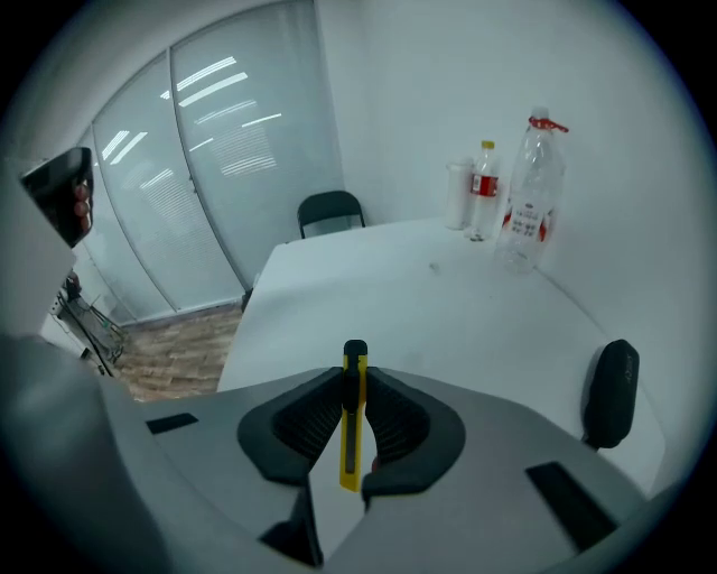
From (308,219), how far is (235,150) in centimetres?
76.2

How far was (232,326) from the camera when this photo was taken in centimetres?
139.2

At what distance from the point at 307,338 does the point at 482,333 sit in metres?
0.235

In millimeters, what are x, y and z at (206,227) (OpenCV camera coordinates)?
(-1254, -478, 1093)

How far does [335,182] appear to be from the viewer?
1.141 metres

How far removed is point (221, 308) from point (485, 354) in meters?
2.195

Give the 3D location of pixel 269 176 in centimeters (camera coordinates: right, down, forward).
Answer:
(-63.9, -78.3, 102.7)

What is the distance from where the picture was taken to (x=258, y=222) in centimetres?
121.0

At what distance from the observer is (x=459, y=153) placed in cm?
36.7

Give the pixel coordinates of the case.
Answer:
(611, 392)

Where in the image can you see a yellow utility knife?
(352,438)

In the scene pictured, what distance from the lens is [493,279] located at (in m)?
0.267

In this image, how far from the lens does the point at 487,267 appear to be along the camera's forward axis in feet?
0.976

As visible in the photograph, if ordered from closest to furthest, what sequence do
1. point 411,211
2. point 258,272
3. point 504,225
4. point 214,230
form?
point 504,225 → point 411,211 → point 214,230 → point 258,272

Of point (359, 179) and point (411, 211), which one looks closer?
point (411, 211)

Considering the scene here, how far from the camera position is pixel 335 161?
105.3cm

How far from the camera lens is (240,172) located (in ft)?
3.138

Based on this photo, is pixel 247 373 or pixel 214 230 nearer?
pixel 247 373

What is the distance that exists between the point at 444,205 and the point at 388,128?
0.617 meters
